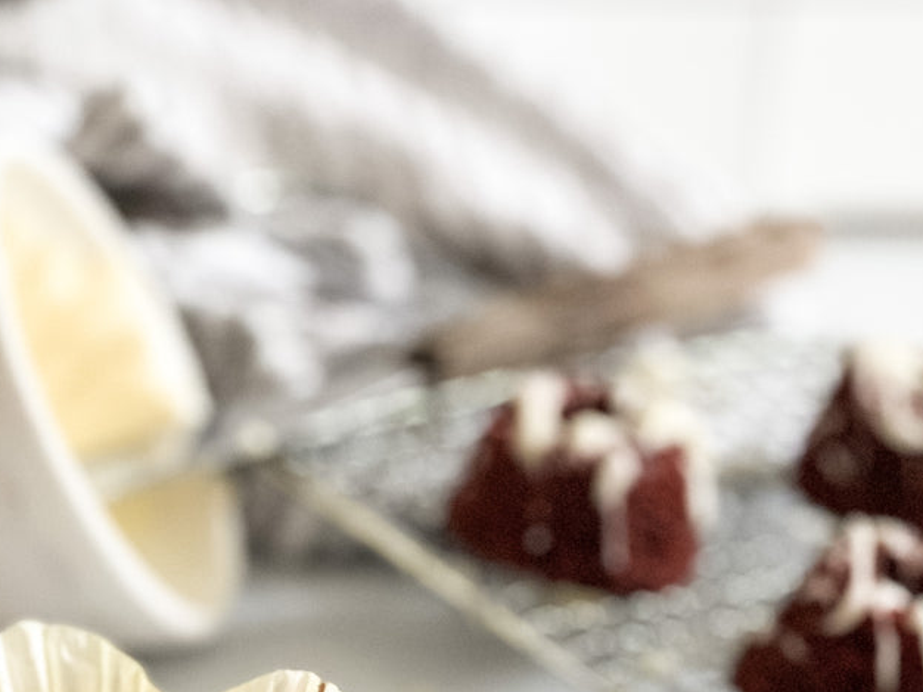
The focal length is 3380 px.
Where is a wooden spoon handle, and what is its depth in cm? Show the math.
Pixel: (622, 300)
Opposite edges: (425, 356), (822, 238)
Span in pixels = sqrt((822 - 425)^2 + (356 - 238)^2) = 414 px
Real span ≈ 7.9 cm
Distance from the camera = focal length * real span / span in pixels = 3380 * 7.9 / 414 = 64.5 cm
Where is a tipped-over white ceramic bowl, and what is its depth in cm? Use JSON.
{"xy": [5, 421], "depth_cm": 54.3}
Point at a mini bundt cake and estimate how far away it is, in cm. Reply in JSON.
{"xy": [891, 648], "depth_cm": 54.4}
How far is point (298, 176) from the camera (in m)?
0.696
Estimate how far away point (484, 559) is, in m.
0.603
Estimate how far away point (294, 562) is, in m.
0.641
